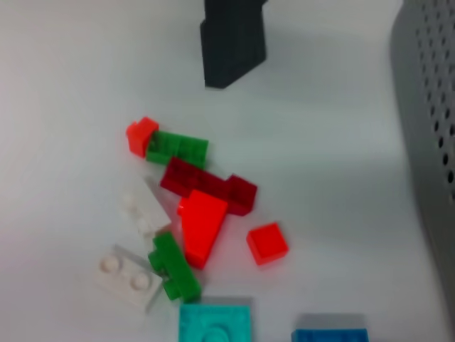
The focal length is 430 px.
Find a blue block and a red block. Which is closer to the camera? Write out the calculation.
Blue block: pixel (204, 323), depth ≈ 19.1 cm
Red block: pixel (266, 241), depth ≈ 21.3 cm
Compare the depths: 19.1 < 21.3
Closer: blue block
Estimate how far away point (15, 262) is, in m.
0.21
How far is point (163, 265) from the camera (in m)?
0.20
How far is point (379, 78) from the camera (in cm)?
29.4
